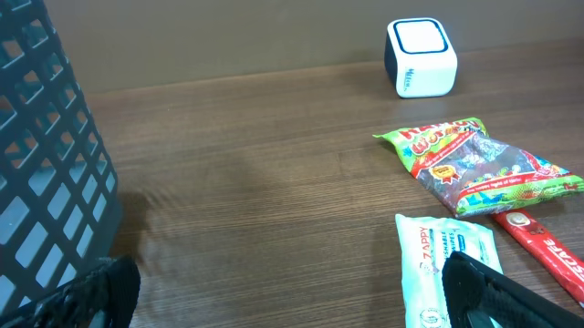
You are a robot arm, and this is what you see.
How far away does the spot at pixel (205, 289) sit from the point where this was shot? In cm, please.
24.8 cm
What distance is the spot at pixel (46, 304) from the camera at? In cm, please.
6.4 cm
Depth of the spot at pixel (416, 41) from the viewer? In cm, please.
45.8 cm
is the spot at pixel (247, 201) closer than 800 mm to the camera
yep
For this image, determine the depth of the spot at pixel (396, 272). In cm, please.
24.7 cm
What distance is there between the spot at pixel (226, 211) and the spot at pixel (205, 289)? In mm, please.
85 mm
